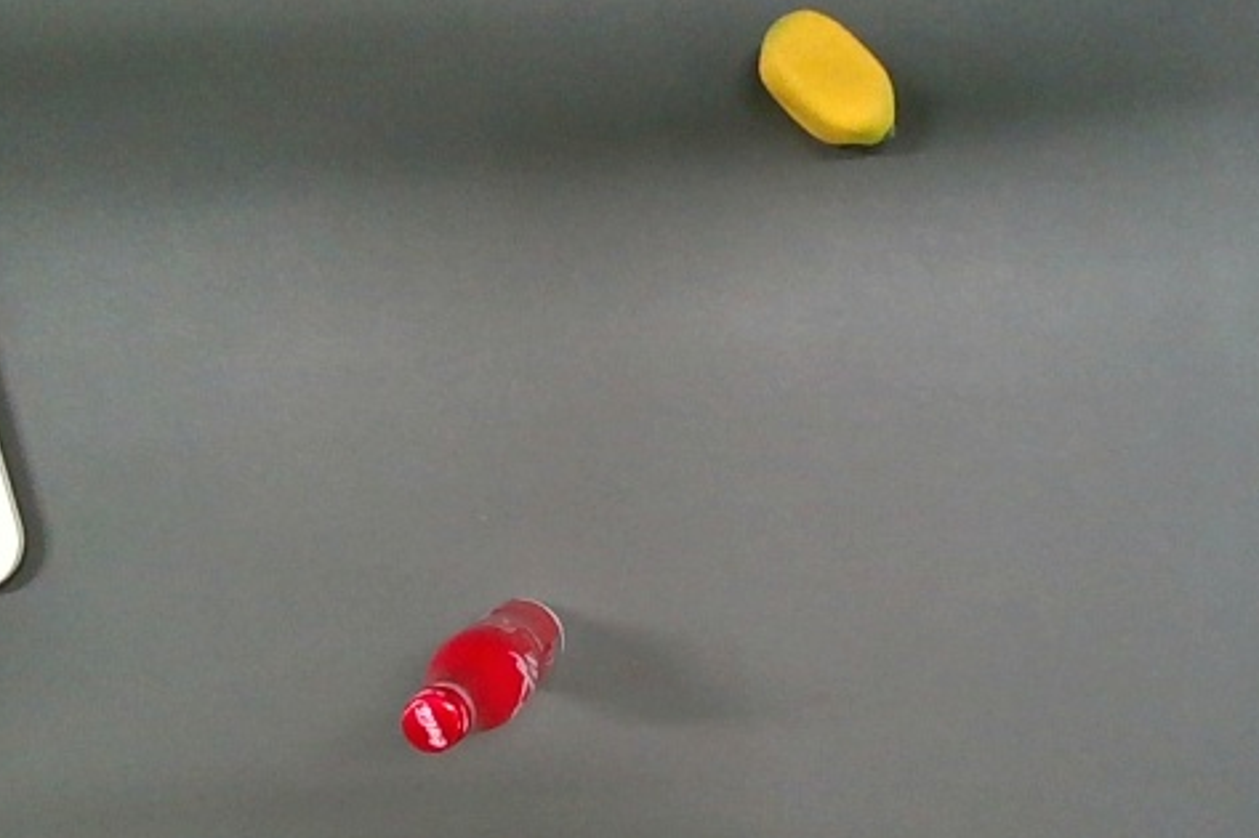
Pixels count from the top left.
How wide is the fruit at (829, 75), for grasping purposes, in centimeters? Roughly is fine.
5cm wide.

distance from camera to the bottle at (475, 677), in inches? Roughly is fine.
The bottle at (475, 677) sits about 19in away.

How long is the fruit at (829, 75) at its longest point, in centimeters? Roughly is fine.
Roughly 8cm at its longest.

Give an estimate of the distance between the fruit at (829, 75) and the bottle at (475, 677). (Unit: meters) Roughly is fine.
0.34m

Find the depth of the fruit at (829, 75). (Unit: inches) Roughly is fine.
Somewhere near 21in.

